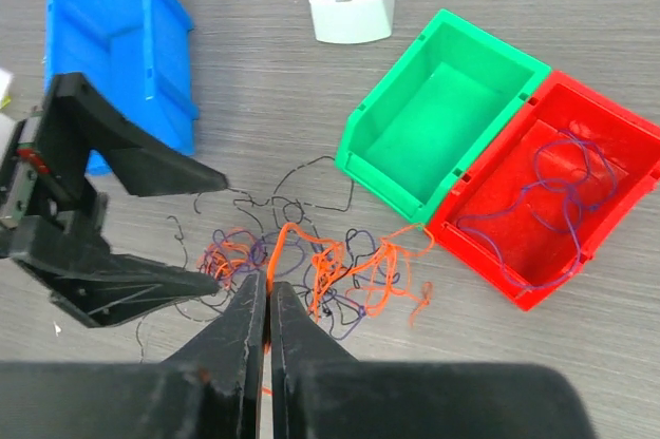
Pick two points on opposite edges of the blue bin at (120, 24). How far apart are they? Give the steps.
True size ~ 17.4 cm
Edges: (45, 66), (189, 66)
Apparent size = 189 - 45 = 144 px
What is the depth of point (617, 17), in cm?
46.6
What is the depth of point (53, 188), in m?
0.259
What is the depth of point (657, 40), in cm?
45.1
